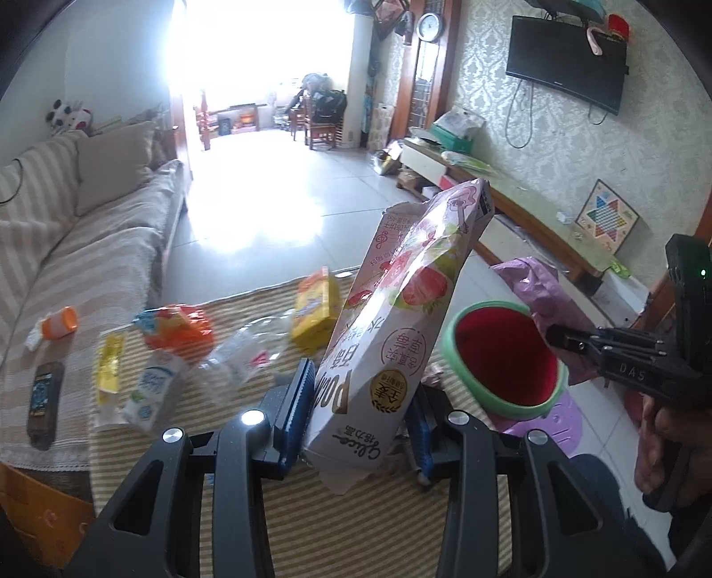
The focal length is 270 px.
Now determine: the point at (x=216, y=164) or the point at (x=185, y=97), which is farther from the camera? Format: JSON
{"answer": "point at (x=216, y=164)"}
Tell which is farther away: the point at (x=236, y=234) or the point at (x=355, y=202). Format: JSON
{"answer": "point at (x=355, y=202)"}
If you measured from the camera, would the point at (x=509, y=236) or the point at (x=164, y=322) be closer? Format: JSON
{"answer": "point at (x=164, y=322)"}
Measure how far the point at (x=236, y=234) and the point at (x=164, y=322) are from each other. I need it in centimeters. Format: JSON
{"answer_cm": 121}
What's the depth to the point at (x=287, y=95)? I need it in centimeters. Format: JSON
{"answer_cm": 343}
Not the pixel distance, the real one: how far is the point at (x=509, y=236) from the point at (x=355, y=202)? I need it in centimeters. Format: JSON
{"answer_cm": 100}
